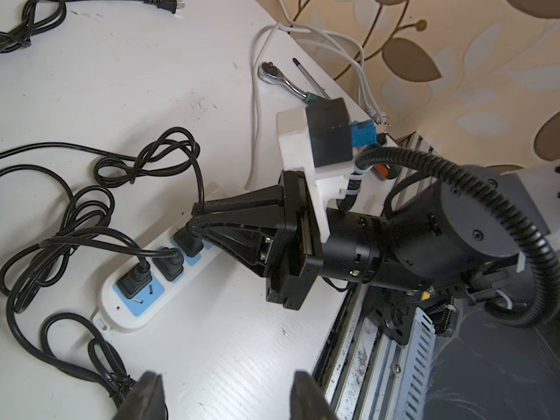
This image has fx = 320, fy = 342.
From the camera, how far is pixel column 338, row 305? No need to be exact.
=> Approx. 0.41 m
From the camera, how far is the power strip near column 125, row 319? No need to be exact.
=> Approx. 0.25 m
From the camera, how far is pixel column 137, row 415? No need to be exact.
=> Approx. 0.07 m
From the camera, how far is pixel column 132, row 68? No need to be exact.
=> Approx. 0.38 m
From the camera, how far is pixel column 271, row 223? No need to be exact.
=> Approx. 0.24 m
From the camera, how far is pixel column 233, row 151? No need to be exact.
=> Approx. 0.41 m
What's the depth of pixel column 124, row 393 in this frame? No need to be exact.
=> Approx. 0.24 m
